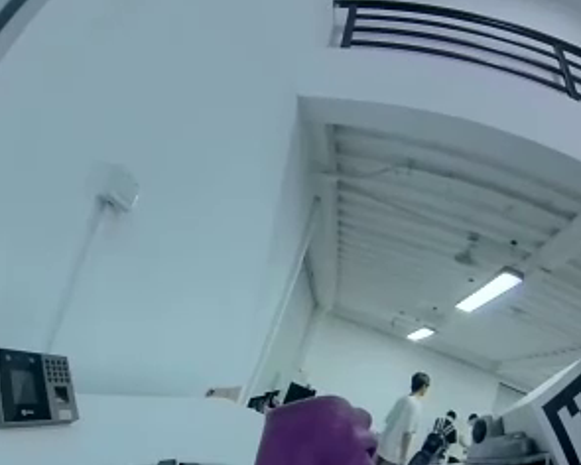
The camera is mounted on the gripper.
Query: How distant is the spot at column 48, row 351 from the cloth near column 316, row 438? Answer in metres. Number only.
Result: 0.63
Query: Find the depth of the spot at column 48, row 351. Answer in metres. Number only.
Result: 0.46
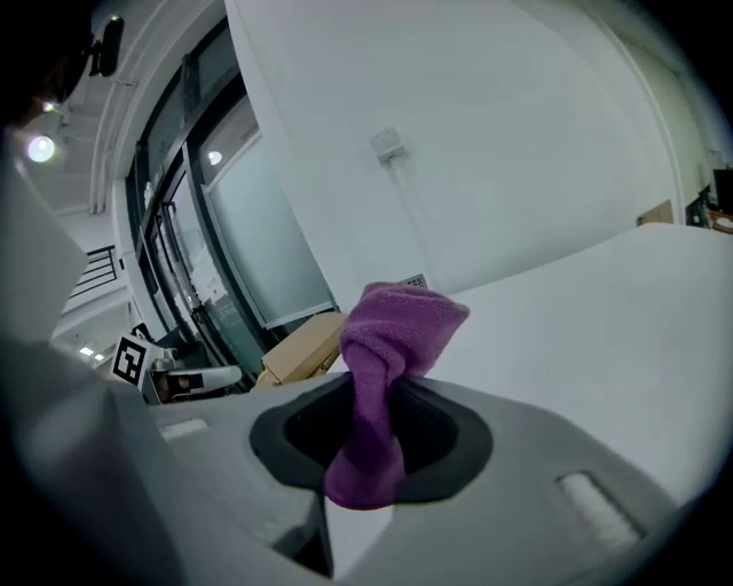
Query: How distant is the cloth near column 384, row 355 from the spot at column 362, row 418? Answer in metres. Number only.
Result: 0.04
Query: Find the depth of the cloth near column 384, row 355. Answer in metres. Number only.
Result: 0.09
